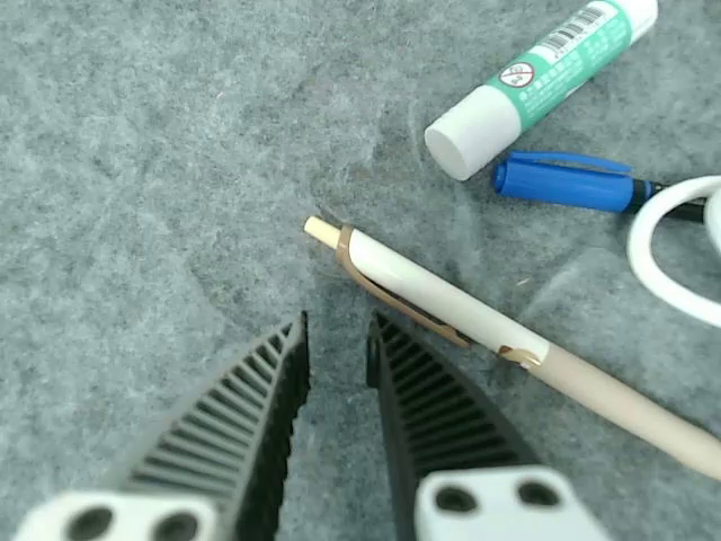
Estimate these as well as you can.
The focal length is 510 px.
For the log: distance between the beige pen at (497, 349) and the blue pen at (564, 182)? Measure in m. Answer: ~0.057 m
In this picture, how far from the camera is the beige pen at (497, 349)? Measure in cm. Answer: ~15.0 cm
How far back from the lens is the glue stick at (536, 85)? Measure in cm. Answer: ~15.7 cm
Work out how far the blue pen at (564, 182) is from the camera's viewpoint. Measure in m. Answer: ~0.159 m
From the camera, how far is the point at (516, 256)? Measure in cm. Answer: ~16.4 cm
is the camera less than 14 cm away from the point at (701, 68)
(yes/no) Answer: no
